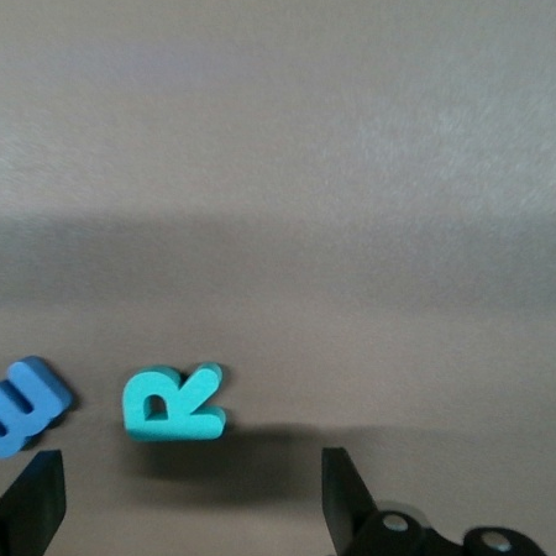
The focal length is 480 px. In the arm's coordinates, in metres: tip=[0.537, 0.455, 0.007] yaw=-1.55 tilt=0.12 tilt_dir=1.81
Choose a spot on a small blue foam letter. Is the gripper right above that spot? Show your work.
Small blue foam letter: at (185, 419)
Where the gripper would land: (198, 445)
Offset right in the picture: about -0.004 m
Offset up in the picture: about 0.013 m
Picture right, in the arm's axes = (cos(yaw), sin(yaw)) = (cos(-1.55), sin(-1.55)) = (0.021, -1.000)
Picture up, in the arm's axes = (-sin(yaw), cos(yaw)) = (1.000, 0.021)
Move = offset right * picture right + offset up * picture up = -0.004 * (0.021, -1.000) + 0.013 * (1.000, 0.021) = (0.013, 0.004) m
New position = tip + move = (0.537, 0.455) + (0.013, 0.004) = (0.550, 0.459) m
Length of the move = sqrt(0.013^2 + 0.004^2) = 0.014 m
Lined up (within 0.02 m)? 0.014 < 0.02, so yes
